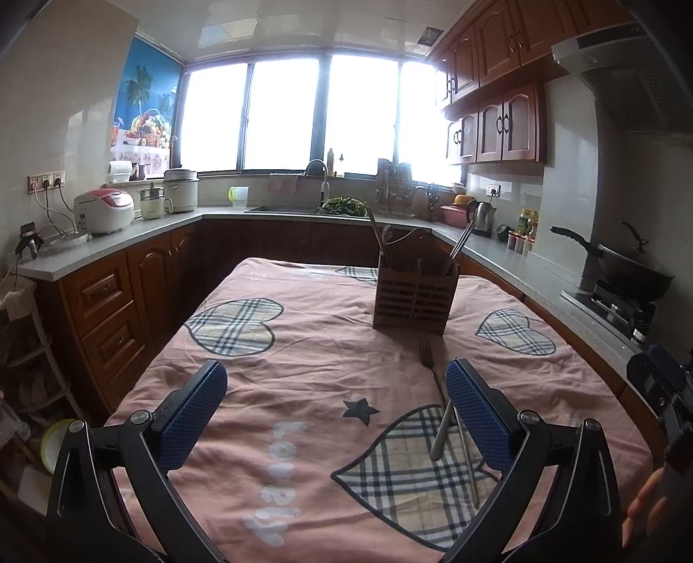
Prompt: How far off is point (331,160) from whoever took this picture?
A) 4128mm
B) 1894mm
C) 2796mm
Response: B)

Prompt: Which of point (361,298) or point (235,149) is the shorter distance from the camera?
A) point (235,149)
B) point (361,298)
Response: B)

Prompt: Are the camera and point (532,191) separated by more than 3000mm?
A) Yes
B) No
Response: B)

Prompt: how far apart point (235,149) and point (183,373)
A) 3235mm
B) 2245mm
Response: B)

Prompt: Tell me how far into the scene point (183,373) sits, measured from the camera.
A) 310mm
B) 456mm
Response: A)

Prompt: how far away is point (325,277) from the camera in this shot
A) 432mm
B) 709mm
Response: B)

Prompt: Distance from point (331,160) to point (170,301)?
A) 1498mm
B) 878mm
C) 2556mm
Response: A)

